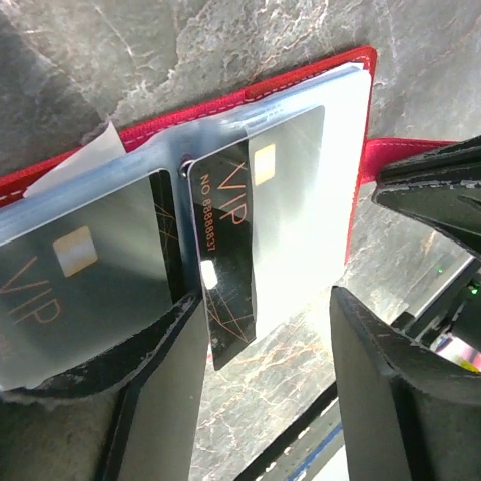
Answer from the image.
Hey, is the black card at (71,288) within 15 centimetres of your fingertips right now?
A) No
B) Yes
B
